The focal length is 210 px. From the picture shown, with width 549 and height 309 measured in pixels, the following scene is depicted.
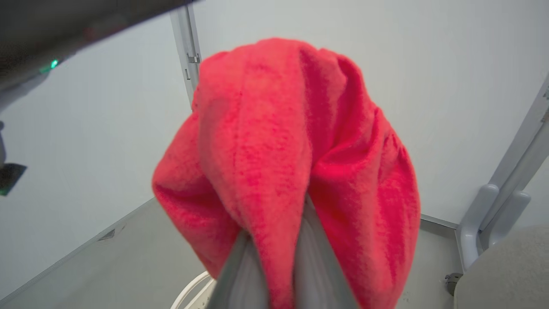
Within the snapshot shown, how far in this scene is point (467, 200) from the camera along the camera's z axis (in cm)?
56.2

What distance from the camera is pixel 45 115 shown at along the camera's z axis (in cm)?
43.5

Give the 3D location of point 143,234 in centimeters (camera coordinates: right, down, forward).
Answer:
(-44.5, 27.2, 70.3)

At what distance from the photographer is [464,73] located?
45.2 centimetres

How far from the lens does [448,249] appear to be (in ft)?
1.996

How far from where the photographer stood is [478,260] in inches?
15.02

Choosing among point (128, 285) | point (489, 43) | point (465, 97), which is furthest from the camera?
point (128, 285)

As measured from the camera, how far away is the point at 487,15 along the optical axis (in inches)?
15.44

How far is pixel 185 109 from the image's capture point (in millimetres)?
747

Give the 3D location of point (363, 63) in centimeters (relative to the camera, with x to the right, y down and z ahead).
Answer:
(23.1, -23.8, 54.1)

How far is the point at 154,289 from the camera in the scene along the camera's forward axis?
0.545 metres

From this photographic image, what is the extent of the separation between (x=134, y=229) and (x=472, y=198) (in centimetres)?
105.2

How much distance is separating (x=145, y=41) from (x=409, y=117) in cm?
75.1

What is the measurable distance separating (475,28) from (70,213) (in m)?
1.040

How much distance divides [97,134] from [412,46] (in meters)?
0.812

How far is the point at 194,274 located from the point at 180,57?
0.667 m

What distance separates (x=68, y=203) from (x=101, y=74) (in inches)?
13.32

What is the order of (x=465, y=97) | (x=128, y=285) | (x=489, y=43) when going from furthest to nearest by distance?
(x=128, y=285)
(x=465, y=97)
(x=489, y=43)

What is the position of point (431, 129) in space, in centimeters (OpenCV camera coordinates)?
(40.6, -6.5, 53.3)

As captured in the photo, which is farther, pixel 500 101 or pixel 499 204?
pixel 499 204

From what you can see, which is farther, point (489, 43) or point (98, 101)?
point (98, 101)

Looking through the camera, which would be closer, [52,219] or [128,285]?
[52,219]

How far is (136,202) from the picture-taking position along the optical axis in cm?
67.5
